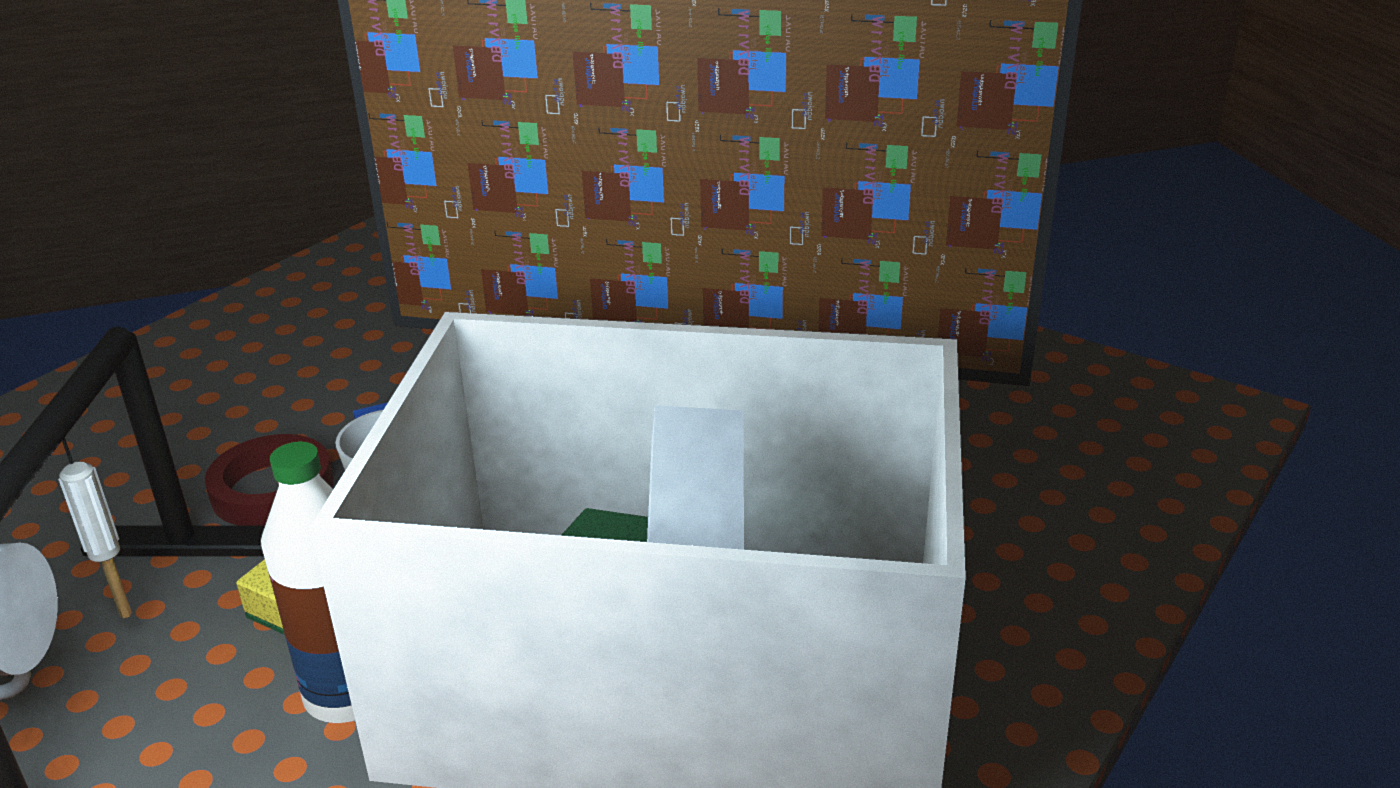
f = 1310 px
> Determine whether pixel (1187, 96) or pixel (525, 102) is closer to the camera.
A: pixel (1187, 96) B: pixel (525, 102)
B
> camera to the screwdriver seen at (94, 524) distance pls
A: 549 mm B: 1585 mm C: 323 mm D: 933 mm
D
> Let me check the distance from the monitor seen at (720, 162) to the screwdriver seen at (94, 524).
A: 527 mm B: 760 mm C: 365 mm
A
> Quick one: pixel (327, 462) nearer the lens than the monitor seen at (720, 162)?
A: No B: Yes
A
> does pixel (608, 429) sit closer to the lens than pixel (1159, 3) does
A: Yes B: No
A
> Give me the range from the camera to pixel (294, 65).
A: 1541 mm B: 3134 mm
B
